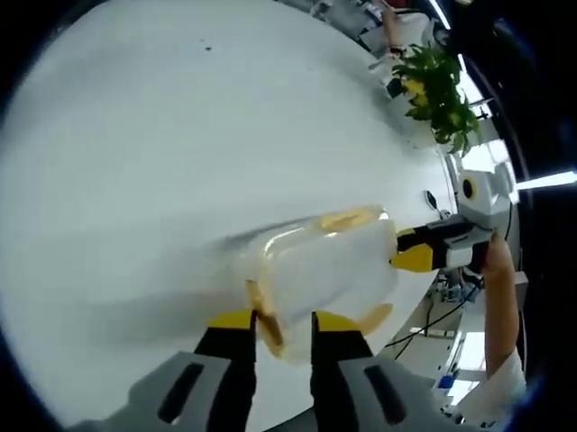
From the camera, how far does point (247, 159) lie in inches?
7.66

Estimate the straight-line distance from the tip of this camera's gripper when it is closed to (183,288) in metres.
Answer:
0.090

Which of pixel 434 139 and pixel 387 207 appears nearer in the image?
pixel 387 207

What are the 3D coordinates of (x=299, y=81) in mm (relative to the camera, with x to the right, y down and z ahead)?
(25, -247, 264)

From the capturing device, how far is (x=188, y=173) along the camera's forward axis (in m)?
0.161

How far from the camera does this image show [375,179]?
32.0 cm

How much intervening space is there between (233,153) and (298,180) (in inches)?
3.29

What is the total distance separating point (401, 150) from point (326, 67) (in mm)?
303

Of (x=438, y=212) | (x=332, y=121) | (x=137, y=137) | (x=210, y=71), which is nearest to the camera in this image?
(x=137, y=137)

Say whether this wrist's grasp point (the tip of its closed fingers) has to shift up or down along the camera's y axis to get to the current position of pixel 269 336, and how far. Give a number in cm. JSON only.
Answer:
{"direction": "down", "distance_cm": 2.3}

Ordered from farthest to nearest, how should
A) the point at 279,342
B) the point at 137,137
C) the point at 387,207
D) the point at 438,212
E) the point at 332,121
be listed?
the point at 438,212 > the point at 387,207 > the point at 332,121 > the point at 137,137 > the point at 279,342

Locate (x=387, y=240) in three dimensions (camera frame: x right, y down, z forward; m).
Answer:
(0.117, 0.021, 0.196)

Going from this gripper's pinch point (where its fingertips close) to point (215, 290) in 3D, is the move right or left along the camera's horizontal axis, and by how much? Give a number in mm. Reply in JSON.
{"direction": "left", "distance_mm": 62}

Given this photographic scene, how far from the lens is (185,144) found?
16.1cm

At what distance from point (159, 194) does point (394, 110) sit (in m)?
0.666

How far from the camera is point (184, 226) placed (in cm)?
15.4

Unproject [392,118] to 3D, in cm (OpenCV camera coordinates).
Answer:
(33.9, -33.1, 46.3)

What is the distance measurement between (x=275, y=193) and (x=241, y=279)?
3.82 inches

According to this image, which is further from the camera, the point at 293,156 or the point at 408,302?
the point at 408,302

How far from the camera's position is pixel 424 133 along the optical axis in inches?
16.66

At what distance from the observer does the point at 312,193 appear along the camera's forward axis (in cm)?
23.3

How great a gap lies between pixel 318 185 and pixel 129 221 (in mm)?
219

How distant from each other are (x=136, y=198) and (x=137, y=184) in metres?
0.013

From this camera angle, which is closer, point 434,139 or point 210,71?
point 210,71

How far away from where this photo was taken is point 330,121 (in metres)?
0.280

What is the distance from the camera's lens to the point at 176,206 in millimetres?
152

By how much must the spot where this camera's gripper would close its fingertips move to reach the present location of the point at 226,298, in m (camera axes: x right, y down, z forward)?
(-0.052, 0.021, 0.039)
